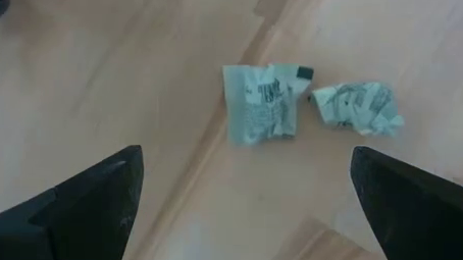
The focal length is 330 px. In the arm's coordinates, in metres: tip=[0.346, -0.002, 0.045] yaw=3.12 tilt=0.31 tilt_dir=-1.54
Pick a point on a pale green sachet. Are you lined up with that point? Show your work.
Pale green sachet: at (264, 89)
Going straight down, the gripper lands at: (242, 139)
Error right in the image ≈ 0.011 m
Error up in the image ≈ 0.023 m
Image right, in the arm's axes = (cos(yaw), sin(yaw)) = (cos(3.12), sin(3.12)) = (-1.000, 0.022)
Image up, in the arm's axes = (-sin(yaw), cos(yaw)) = (-0.022, -1.000)
Move = error right × image right + error up × image up = 0.011 × (-1.000, 0.022) + 0.023 × (-0.022, -1.000) = (-0.012, -0.023) m
Target = tip + move = (0.346, -0.002) + (-0.012, -0.023) = (0.334, -0.025) m
Distance to move = √((-0.012)² + (-0.023)²) = 0.026 m
Lined up (within 0.02 m)? 0.026 ≥ 0.02, so no
